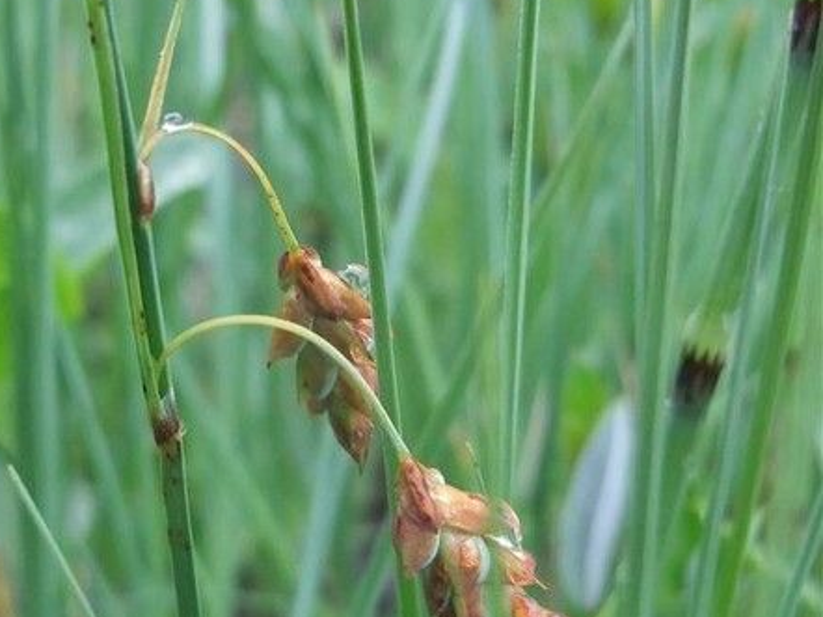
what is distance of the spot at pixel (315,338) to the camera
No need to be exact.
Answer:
Looks like 135 millimetres.
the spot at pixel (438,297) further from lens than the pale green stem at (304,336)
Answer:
yes
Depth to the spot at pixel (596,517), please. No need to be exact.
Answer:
Approximately 216 millimetres.
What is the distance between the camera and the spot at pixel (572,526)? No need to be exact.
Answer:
Maybe 217 millimetres.
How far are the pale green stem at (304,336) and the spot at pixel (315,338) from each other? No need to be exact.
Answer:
My estimate is 1 millimetre.
